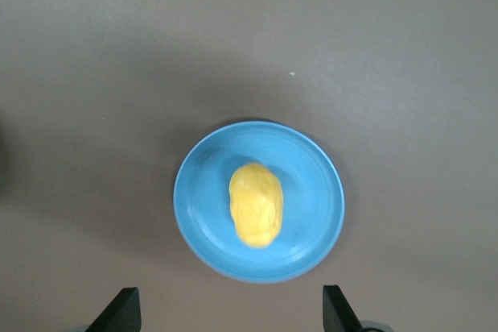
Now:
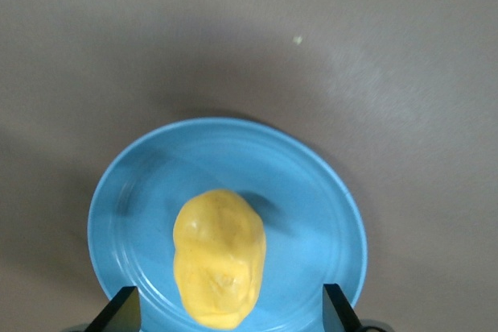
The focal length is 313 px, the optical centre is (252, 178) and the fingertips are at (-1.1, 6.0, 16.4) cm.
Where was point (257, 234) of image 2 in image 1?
[278, 187]
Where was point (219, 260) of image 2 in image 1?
[258, 201]
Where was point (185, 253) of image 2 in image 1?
[237, 199]
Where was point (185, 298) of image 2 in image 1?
[238, 226]
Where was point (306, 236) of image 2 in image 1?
[308, 190]
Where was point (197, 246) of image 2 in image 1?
[244, 193]
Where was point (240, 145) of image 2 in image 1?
[264, 137]
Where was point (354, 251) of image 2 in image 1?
[337, 197]
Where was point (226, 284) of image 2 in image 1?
[262, 214]
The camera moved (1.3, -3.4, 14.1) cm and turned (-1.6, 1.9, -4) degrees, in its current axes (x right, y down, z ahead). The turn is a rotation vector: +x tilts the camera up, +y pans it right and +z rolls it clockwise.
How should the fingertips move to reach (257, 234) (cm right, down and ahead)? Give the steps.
Same point in image 1: (278, 187)
Lens distortion: small
With the camera's turn undone = (278, 187) rotated by (1.6, -1.9, 4) degrees = (267, 180)
Disparity in y = 180 - 234 = -54 px
Pixels from centre = 180 - 178 = 2 px
Depth = (focal length * move down - pixels from centre * move ahead) / disparity = (313 * (-3.4) - 2 * 14.1) / (-54) = (-1064.2 - 28.2) / (-54) = -1092.4 / (-54) = 20.2 cm
Right of the camera = (x - centre x) * depth / focal length = (257 - 252) * 20.2 / 313 = 0.3 cm
Down from the camera = (y - centre y) * depth / focal length = (234 - 178) * 20.2 / 313 = 3.6 cm
From the fingertips = (right, down, depth) - fingertips = (0.3, 3.6, 20.2) - (-1.1, 6.0, 16.4) = (1.4, -2.4, 3.8) cm
Between the fingers? no
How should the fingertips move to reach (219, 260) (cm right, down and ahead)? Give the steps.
Same point in image 1: (258, 201)
Lens distortion: small
With the camera's turn undone = (258, 201) rotated by (1.6, -1.9, 4) degrees = (246, 192)
Disparity in y = 192 - 260 = -68 px
Pixels from centre = 192 - 178 = 14 px
Depth = (focal length * move down - pixels from centre * move ahead) / disparity = (313 * (-3.4) - 14 * 14.1) / (-68) = (-1064.2 - 197.4) / (-68) = -1261.6 / (-68) = 18.6 cm
Right of the camera = (x - centre x) * depth / focal length = (219 - 252) * 18.6 / 313 = -2.0 cm
Down from the camera = (y - centre y) * depth / focal length = (260 - 178) * 18.6 / 313 = 4.9 cm
From the fingertips = (right, down, depth) - fingertips = (-2.0, 4.9, 18.6) - (-1.1, 6.0, 16.4) = (-0.9, -1.1, 2.2) cm
Between the fingers? no
